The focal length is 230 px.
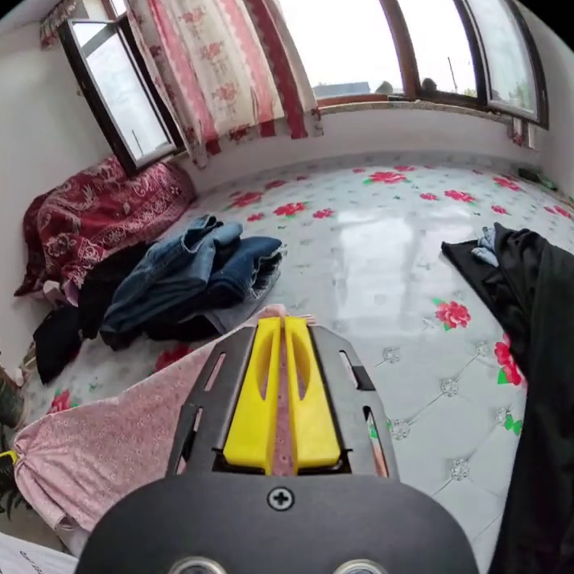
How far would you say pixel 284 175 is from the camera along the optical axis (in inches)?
53.76

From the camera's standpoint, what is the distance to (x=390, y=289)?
0.51m

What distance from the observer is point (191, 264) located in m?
0.41

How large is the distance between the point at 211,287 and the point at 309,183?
96.9cm

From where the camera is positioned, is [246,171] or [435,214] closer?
[435,214]

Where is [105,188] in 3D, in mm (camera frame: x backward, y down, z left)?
(-1029, -631, 1051)

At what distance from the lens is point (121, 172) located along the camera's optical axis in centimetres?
113.0

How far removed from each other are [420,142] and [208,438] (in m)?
1.73

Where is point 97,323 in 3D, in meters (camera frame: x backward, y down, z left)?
(-0.564, 0.093, 0.607)

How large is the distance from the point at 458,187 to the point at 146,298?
4.298 feet

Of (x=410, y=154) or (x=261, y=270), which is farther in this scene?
(x=410, y=154)

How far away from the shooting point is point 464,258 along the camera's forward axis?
509 millimetres

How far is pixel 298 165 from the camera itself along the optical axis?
138.4 cm

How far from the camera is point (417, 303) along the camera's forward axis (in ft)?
1.50

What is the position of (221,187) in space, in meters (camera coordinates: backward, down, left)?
(-1.525, -0.725, 0.453)

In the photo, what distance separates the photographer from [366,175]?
110.8 cm

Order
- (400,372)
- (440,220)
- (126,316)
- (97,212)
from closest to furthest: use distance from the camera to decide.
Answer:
(400,372)
(126,316)
(440,220)
(97,212)

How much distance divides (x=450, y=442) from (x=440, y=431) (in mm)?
25

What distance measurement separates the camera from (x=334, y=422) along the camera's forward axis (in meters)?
0.06

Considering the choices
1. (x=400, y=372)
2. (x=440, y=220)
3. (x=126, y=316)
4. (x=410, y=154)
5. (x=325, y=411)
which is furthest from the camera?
(x=410, y=154)

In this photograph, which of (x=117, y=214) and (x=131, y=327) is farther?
(x=117, y=214)

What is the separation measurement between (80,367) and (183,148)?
1645 millimetres

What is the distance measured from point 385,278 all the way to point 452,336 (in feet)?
0.71
